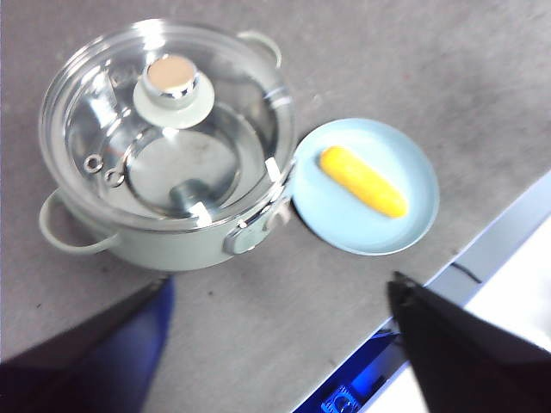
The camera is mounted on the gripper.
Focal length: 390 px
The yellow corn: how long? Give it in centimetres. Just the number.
13.4

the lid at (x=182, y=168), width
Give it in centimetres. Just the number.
23.8

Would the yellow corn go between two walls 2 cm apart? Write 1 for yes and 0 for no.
0

